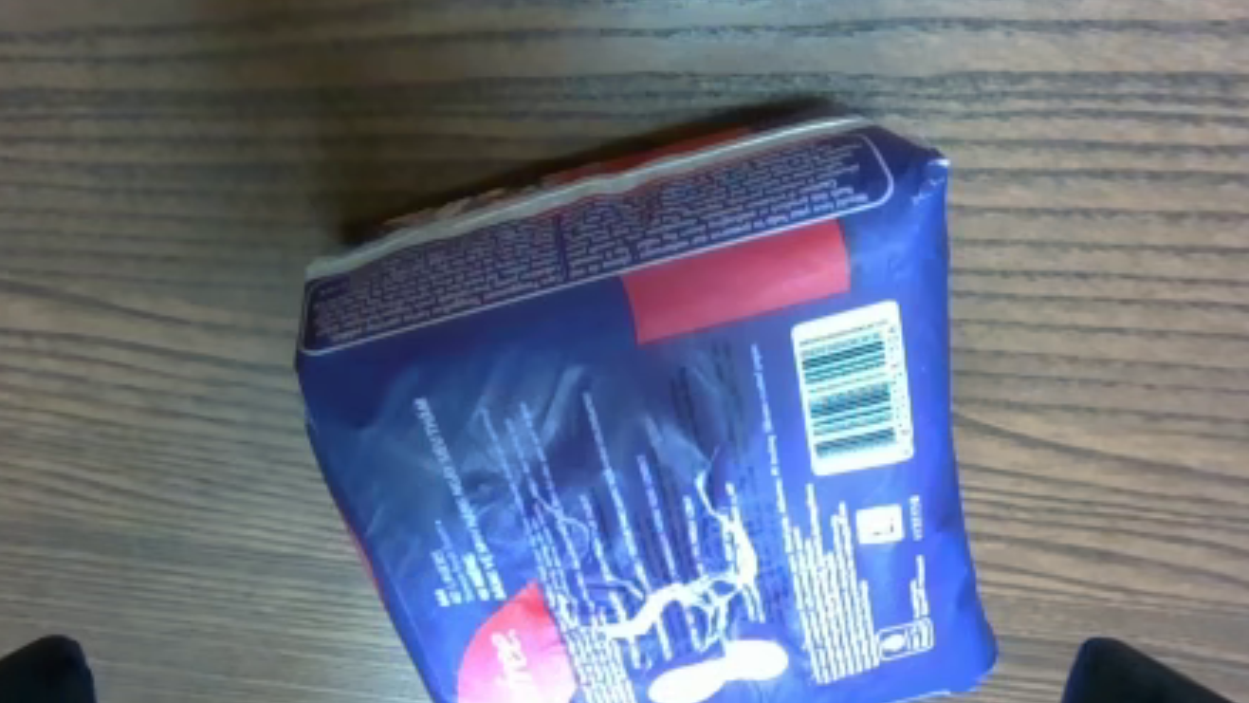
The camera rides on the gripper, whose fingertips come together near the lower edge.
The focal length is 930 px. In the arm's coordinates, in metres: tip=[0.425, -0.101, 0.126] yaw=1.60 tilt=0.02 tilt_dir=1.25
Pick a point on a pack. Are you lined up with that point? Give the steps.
Pack: at (621, 360)
Where the gripper would land: (544, 368)
Offset right in the image ~ 0.014 m
Offset up in the image ~ 0.002 m
Image right, in the arm's axes = (cos(yaw), sin(yaw)) = (cos(1.60), sin(1.60)) = (-0.029, 1.000)
Image up, in the arm's axes = (-sin(yaw), cos(yaw)) = (-1.000, -0.029)
Move = offset right * image right + offset up * image up = 0.014 * (-0.029, 1.000) + 0.002 * (-1.000, -0.029) = (-0.002, 0.014) m
Target = tip + move = (0.425, -0.101) + (-0.002, 0.014) = (0.423, -0.087) m
Length of the move = sqrt((-0.002)**2 + 0.014**2) = 0.014 m
Lined up (within 0.02 m)? 0.014 < 0.02, so yes
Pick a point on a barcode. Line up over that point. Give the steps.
Barcode: at (849, 345)
Where the gripper would land: (544, 368)
Offset right in the image ~ 0.053 m
Offset up in the image ~ 0.004 m
Image right, in the arm's axes = (cos(yaw), sin(yaw)) = (cos(1.60), sin(1.60)) = (-0.029, 1.000)
Image up, in the arm's axes = (-sin(yaw), cos(yaw)) = (-1.000, -0.029)
Move = offset right * image right + offset up * image up = 0.053 * (-0.029, 1.000) + 0.004 * (-1.000, -0.029) = (-0.006, 0.053) m
Target = tip + move = (0.425, -0.101) + (-0.006, 0.053) = (0.419, -0.048) m
Length of the move = sqrt((-0.006)**2 + 0.053**2) = 0.053 m
Already lined up (within 0.02 m)? 0.053 >= 0.02, so no
